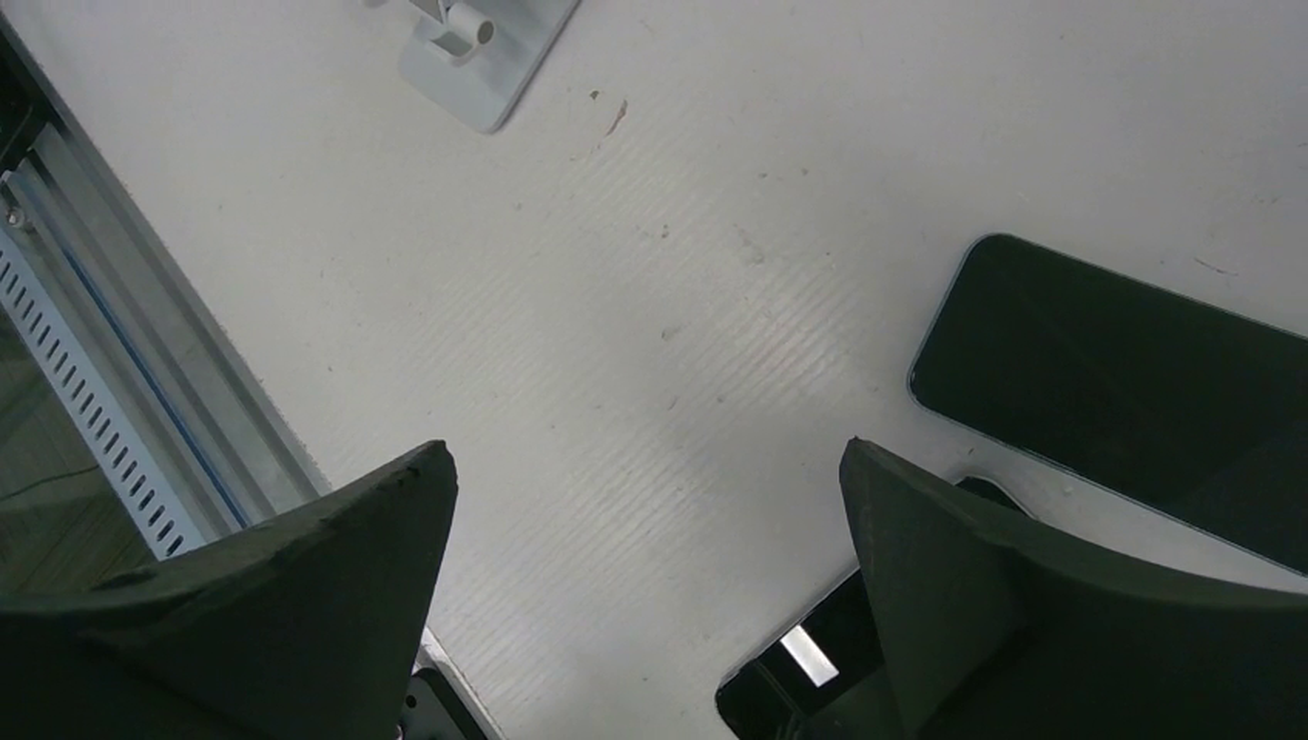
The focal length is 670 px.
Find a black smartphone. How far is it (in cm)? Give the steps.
Location: (1119, 378)
Opposite edges: (1103, 484), (1184, 298)
Size in pixels = sqrt((1184 - 1103)**2 + (484 - 298)**2) = 203 px
Real size ~ 7.0 cm
Depth = focal length * real size / size in pixels = 670 * 7.0 / 203 = 23.1 cm
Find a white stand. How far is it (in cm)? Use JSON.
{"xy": [474, 77], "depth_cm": 31.7}
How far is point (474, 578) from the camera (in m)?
0.322
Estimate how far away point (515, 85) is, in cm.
31.1
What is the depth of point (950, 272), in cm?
25.8
